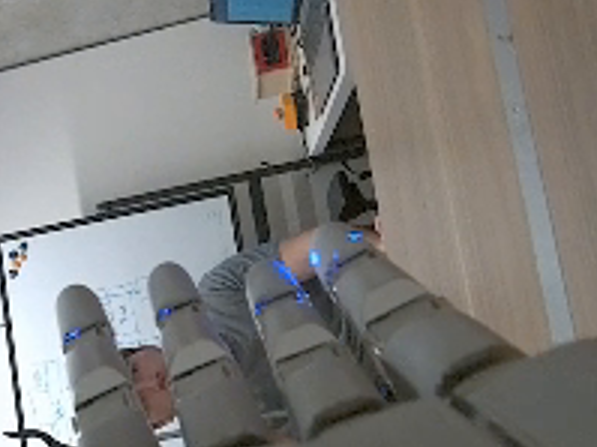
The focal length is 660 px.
1. For this image, determine the depth of the surface at (x=133, y=106). Measure in feet. Format: JSON
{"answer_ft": 7.8}
2. Does the surface at (x=178, y=103) or the surface at (x=175, y=220) sit farther from the camera? Format: JSON
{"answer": "surface at (x=178, y=103)"}
3. Depth of the surface at (x=196, y=244) from the viewer (feet)? Format: JSON
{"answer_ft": 6.6}
4. Camera distance of the surface at (x=58, y=178) (feet)? Format: JSON
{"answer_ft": 7.5}
5. the depth at the surface at (x=46, y=298) (feet)? Format: JSON
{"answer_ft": 6.4}
